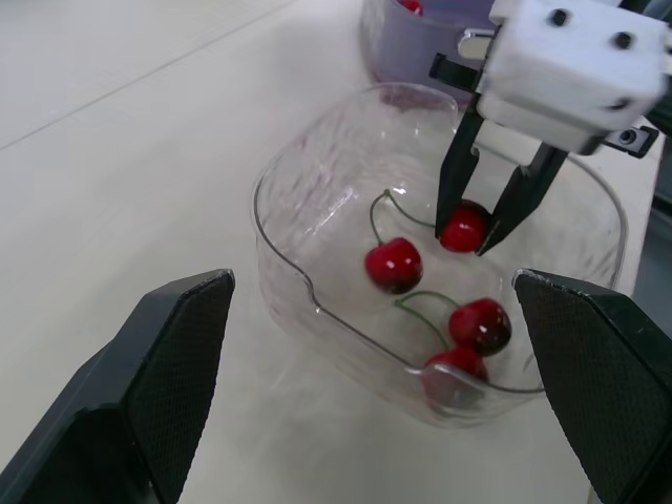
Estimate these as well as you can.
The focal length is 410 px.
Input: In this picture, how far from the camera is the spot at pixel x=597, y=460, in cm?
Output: 7.0 centimetres.
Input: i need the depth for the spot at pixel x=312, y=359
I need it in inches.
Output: 8.1 inches.
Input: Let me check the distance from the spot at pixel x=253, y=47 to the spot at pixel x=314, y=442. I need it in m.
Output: 0.335 metres.
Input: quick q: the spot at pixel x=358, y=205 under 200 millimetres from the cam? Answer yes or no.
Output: No.
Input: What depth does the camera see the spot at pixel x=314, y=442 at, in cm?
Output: 18.6 centimetres.
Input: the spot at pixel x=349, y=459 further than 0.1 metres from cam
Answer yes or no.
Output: Yes.
